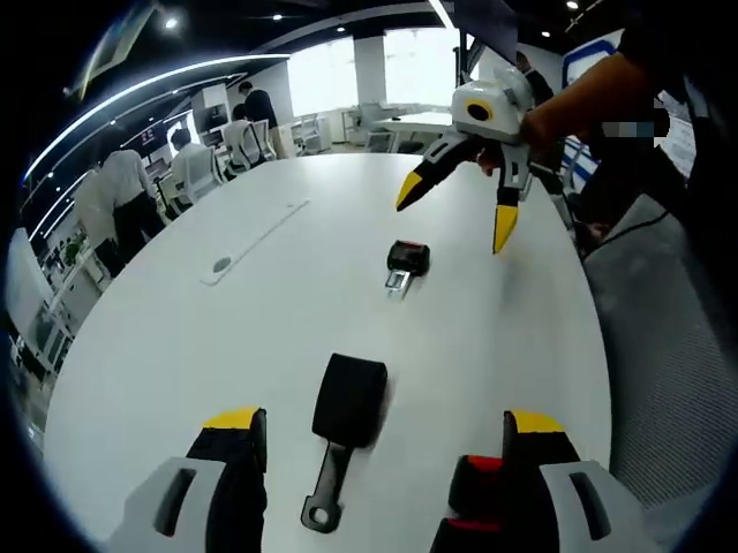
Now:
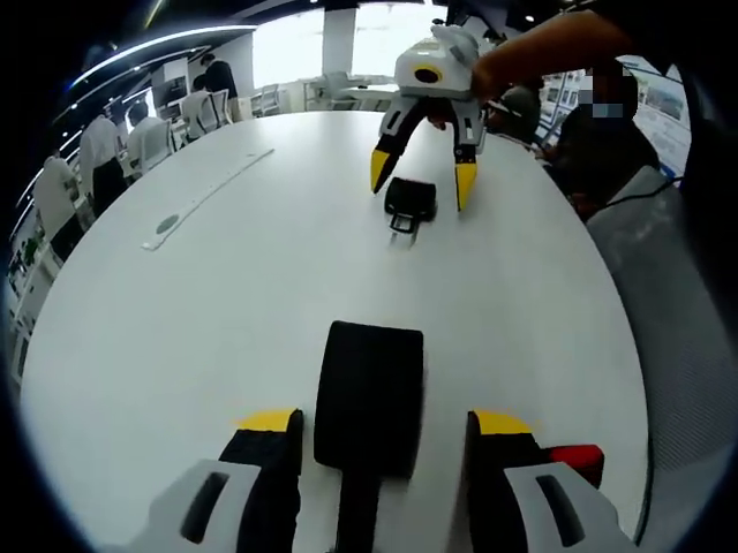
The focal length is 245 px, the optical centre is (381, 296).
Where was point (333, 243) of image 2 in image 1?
[346, 296]
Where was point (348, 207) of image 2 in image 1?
[361, 265]
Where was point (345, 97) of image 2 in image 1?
[379, 129]
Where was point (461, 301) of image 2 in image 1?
[430, 342]
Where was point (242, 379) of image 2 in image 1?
[277, 383]
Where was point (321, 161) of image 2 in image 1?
[346, 218]
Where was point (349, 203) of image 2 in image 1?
[363, 261]
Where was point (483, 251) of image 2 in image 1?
[461, 302]
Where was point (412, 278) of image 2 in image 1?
[397, 324]
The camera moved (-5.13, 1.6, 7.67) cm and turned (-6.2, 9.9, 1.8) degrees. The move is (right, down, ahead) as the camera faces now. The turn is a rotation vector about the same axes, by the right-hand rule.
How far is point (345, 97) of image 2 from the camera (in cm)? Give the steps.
In image 1: (379, 129)
Lens distortion: too large to triangulate
Depth by eye ~ 183.8 cm
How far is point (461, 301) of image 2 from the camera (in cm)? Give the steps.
In image 1: (430, 342)
Lens distortion: small
With the camera's turn undone = (430, 342) rotated by (6.2, -9.9, -1.8) degrees = (388, 313)
Disparity in x = 388 - 461 = -73 px
Pixels from centre = 388 - 381 = 7 px
Depth = (focal length * move right - pixels from centre * move ahead) / disparity = (245 * (-5.13) - 7 * 7.67) / (-73) = (-1256.85 - 53.69) / (-73) = -1310.54 / (-73) = 18.0 cm
